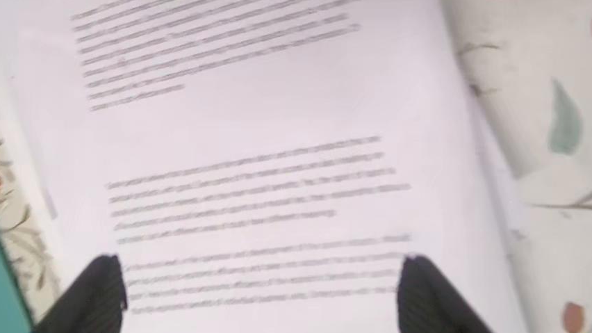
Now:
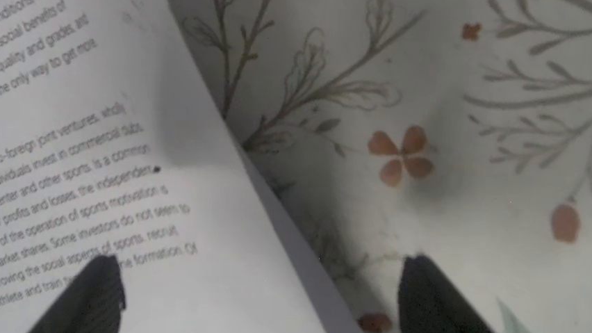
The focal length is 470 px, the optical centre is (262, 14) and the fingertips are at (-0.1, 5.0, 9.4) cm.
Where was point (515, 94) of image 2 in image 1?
out of view
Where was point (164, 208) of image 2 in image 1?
[341, 0]
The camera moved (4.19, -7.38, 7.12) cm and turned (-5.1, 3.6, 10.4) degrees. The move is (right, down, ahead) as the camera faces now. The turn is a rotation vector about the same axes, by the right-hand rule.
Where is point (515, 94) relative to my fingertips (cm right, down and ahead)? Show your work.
Match in image 1: out of view, so can't triangulate
Depth ≈ 9.9 cm
Right of the camera = (x − centre x) × depth ÷ focal length = (515 − 262) × 9.9 ÷ 470 = 5.3 cm
Down from the camera = (y − centre y) × depth ÷ focal length = (94 − 14) × 9.9 ÷ 470 = 1.7 cm
From the fingertips = (right, down, depth) − fingertips = (5.3, 1.7, 9.9) − (-0.1, 5.0, 9.4) = (5.4, -3.3, 0.5) cm
If I closed now, would that point be between the fingertips? no
